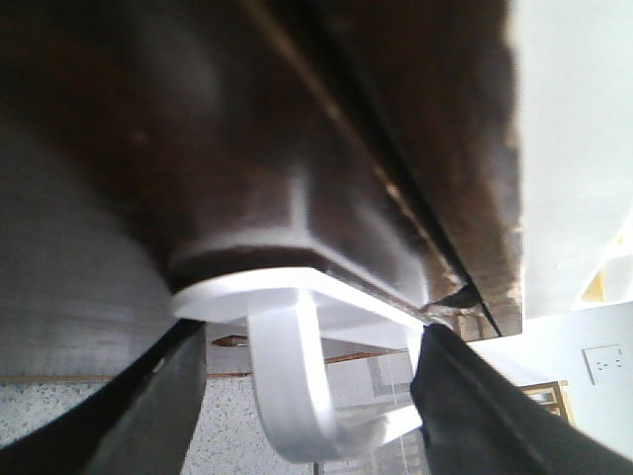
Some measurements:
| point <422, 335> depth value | 0.111 m |
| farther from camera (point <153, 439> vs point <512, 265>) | Point <512, 265> |
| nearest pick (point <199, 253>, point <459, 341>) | Point <199, 253> |
